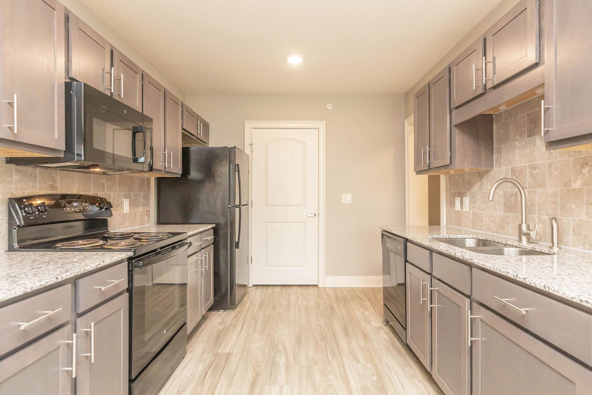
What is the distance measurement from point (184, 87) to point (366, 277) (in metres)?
3.35

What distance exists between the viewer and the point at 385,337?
2.53m

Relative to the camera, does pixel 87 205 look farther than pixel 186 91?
No

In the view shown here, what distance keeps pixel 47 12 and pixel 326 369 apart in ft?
8.40

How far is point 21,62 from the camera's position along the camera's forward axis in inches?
48.6

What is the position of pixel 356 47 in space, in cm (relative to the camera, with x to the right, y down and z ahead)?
(54, -135, 270)

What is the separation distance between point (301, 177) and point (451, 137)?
2.05 meters

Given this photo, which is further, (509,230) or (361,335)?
(361,335)

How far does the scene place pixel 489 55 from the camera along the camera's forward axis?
1766 millimetres

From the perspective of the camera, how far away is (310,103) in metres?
3.95

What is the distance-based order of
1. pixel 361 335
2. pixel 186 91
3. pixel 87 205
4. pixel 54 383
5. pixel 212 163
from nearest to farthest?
pixel 54 383, pixel 87 205, pixel 361 335, pixel 212 163, pixel 186 91

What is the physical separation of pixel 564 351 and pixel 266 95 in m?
3.72

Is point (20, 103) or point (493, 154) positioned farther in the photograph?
point (493, 154)

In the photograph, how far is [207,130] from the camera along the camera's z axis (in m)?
3.86

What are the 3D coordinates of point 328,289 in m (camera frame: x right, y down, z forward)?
(0.41, 1.17, 3.80)

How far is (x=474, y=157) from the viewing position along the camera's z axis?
222 cm

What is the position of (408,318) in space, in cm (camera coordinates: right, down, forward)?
(83, 90, 221)

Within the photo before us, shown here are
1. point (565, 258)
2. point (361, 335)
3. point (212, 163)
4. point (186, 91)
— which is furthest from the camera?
point (186, 91)

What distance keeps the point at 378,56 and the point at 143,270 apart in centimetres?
270

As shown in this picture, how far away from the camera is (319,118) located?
395 cm

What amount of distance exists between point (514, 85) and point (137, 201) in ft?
9.72

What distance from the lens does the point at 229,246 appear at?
10.1 feet

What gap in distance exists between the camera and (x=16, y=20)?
1.21m
